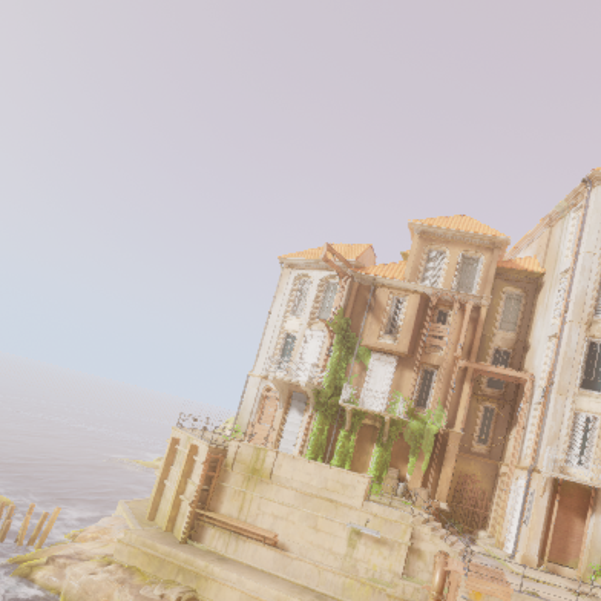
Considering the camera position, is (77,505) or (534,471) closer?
(534,471)

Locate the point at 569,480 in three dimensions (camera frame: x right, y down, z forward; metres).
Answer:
(12.63, 8.42, 20.52)

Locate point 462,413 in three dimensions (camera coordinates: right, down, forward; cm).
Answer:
(952, 662, 2706)

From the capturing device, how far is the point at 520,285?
99.2 feet

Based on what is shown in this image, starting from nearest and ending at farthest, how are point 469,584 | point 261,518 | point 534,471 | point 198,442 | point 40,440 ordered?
point 469,584, point 534,471, point 261,518, point 198,442, point 40,440

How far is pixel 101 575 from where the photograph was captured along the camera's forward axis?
74.7ft

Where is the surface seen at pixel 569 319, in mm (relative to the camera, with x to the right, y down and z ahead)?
(13890, 974, 23593)

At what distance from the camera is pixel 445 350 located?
2881 centimetres

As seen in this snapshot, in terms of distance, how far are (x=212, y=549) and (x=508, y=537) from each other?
1537 centimetres

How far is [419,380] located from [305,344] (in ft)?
25.8

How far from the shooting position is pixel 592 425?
70.8 feet

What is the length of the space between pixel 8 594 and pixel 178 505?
795 cm

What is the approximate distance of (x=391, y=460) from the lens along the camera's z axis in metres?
27.6

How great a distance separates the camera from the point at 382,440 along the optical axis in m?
27.8

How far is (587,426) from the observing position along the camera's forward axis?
2192 cm

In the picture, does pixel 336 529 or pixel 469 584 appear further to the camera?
pixel 336 529

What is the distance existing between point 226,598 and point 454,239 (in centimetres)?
2364

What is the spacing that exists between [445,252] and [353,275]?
19.9 ft

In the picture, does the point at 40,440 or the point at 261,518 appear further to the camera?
the point at 40,440

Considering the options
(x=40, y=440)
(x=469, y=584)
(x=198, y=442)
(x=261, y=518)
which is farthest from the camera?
(x=40, y=440)

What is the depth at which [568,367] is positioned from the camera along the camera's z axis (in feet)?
74.6

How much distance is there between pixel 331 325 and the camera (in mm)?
30337

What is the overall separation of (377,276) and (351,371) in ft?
20.4
